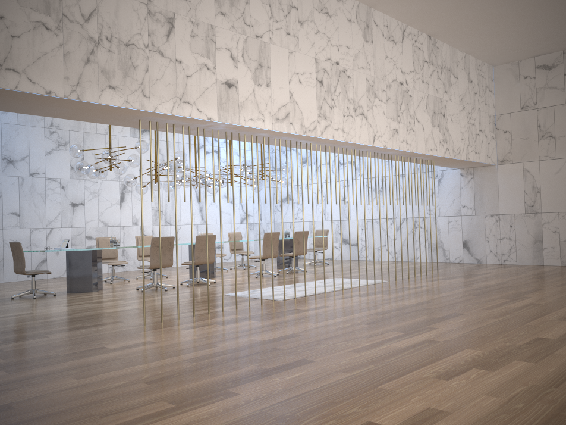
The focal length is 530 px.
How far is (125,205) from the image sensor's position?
14642mm

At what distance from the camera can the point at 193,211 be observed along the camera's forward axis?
16.3 metres

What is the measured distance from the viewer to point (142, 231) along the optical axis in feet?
20.6

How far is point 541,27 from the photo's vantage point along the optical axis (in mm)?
10709

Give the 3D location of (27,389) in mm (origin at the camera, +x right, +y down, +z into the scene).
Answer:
(-1851, 1279, 3811)

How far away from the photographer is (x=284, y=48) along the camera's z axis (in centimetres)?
779

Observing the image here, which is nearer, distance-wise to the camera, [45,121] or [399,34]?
[399,34]

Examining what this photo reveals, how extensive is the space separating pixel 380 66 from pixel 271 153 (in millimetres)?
9490

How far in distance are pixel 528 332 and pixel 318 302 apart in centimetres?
314

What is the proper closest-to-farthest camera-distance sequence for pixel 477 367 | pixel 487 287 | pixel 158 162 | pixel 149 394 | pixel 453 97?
pixel 149 394 → pixel 477 367 → pixel 158 162 → pixel 487 287 → pixel 453 97

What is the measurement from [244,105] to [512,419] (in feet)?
17.3

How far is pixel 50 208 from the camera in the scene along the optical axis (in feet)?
43.1

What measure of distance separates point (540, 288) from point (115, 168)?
8.39m

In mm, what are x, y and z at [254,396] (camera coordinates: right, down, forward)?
(-191, 1221, 3499)

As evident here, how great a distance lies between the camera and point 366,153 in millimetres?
10416

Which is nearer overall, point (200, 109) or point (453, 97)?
point (200, 109)

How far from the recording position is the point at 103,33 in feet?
18.8

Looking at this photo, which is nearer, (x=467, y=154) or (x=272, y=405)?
(x=272, y=405)

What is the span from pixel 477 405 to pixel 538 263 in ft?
34.9

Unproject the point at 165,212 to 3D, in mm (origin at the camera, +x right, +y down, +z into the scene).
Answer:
(-3467, 8, 15563)

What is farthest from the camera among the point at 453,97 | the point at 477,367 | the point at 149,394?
the point at 453,97

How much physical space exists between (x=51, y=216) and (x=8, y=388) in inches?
398

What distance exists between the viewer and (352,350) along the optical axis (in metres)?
4.69
